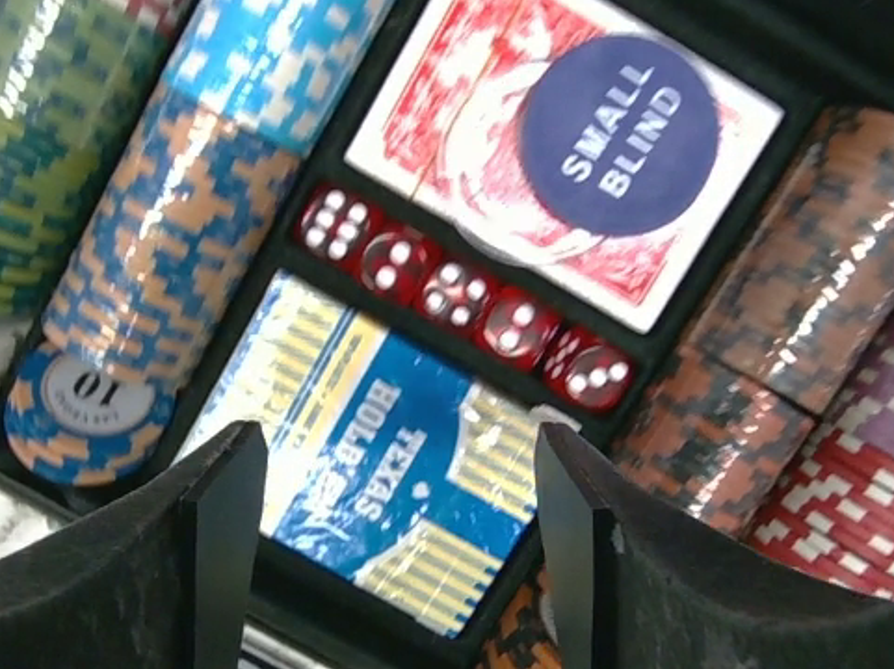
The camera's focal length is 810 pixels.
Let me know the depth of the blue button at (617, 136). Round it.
19 cm
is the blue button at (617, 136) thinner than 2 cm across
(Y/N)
N
